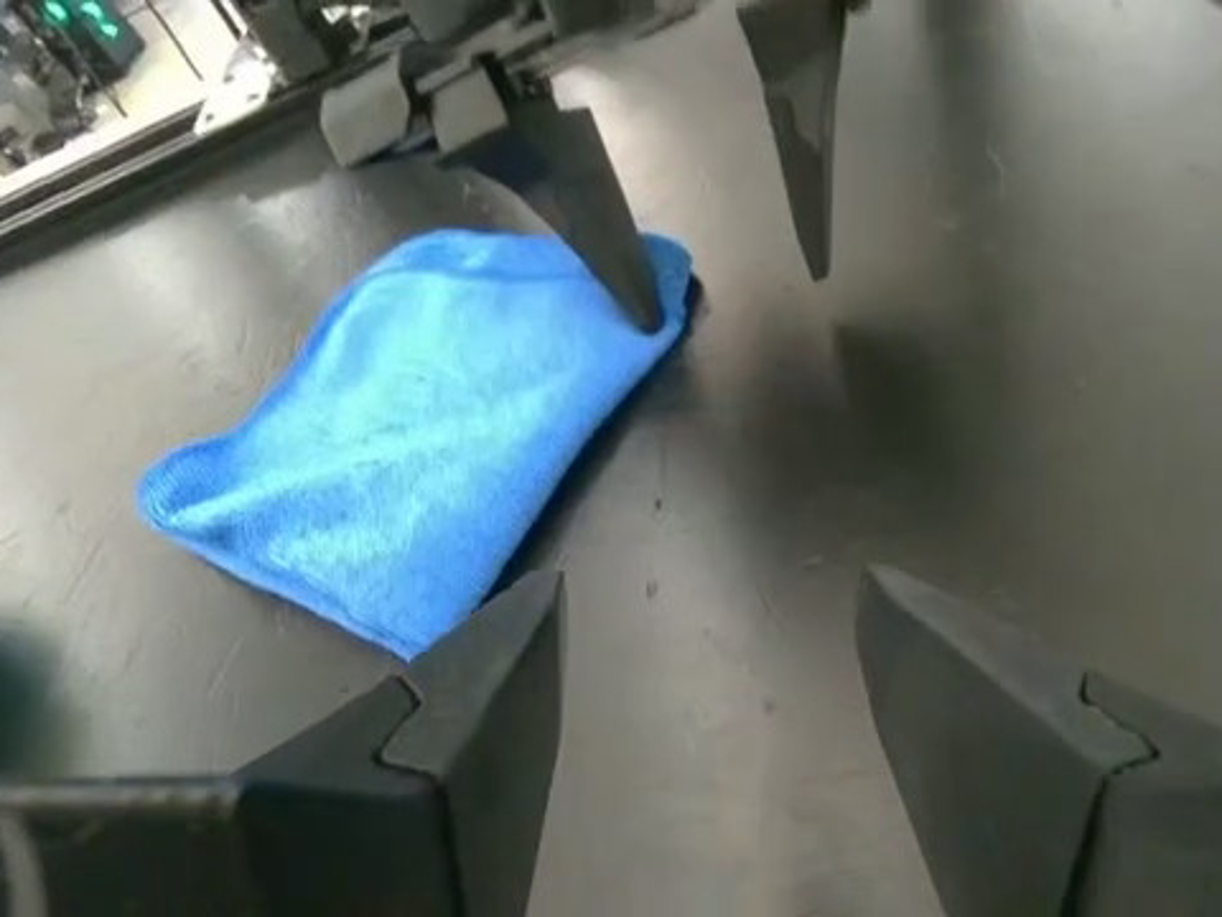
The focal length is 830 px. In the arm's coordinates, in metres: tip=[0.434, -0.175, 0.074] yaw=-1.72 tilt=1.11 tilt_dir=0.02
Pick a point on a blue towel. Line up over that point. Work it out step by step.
Blue towel: at (360, 500)
Where the gripper would land: (810, 800)
Gap right in the picture ≈ -0.115 m
Gap up in the picture ≈ 0.093 m
Picture right, in the arm's axes = (cos(yaw), sin(yaw)) = (cos(-1.72), sin(-1.72)) = (-0.149, -0.989)
Picture up, in the arm's axes = (-sin(yaw), cos(yaw)) = (0.989, -0.149)
Move = gap right × picture right + gap up × picture up = -0.115 × (-0.149, -0.989) + 0.093 × (0.989, -0.149) = (0.109, 0.100) m
Goal = tip + move = (0.434, -0.175) + (0.109, 0.100) = (0.543, -0.075) m
Length of the move = √(0.109² + 0.100²) = 0.148 m
Lined up before moving (within 0.02 m)? 0.148 ≥ 0.02, so no
